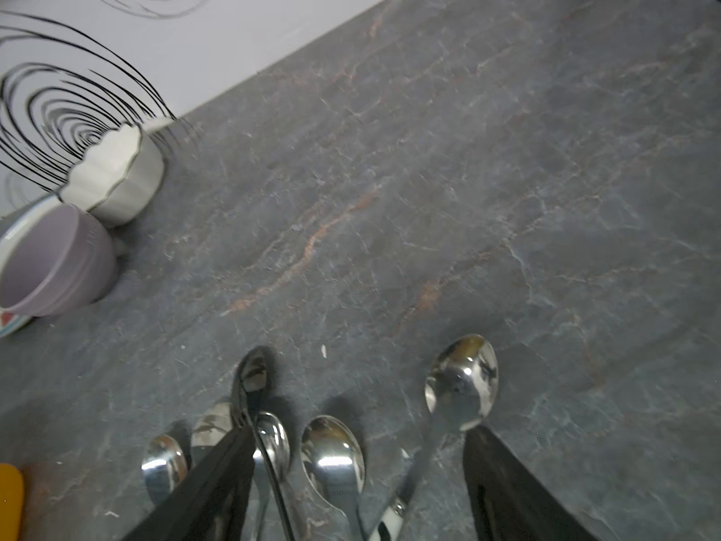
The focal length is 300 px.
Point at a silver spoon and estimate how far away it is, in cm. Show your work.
Pixel: (164, 463)
Edges: (143, 475), (186, 461)
Apparent size = √((186 - 143)² + (475 - 461)²) = 45 px
Actual size ≈ 3.6 cm
Depth = focal length × actual size / apparent size = 300 × 3.6 / 45 = 24.0 cm
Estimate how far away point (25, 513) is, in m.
0.267
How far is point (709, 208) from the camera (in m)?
0.173
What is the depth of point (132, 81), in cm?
45.0
